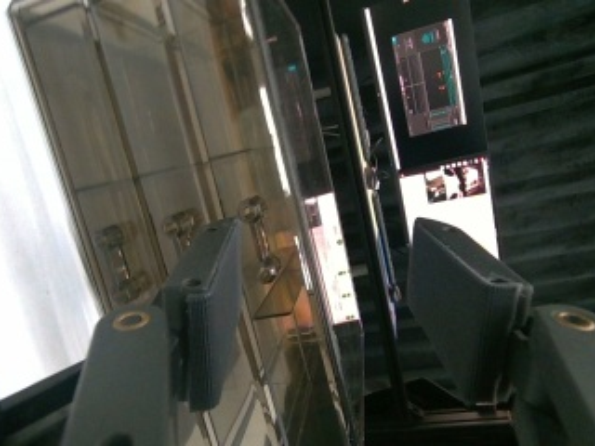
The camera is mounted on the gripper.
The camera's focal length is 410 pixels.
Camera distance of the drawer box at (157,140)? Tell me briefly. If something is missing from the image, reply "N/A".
Close to 16.9cm.
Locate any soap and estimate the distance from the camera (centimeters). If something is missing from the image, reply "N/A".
N/A
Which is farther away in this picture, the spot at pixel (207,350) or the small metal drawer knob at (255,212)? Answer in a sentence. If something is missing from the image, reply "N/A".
The small metal drawer knob at (255,212) is further.
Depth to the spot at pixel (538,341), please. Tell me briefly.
Roughly 6.4cm.
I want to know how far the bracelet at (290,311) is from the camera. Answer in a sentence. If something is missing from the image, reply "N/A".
N/A
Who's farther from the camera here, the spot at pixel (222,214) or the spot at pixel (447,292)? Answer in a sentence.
The spot at pixel (222,214) is the more distant one.
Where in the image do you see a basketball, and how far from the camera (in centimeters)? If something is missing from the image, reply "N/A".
N/A
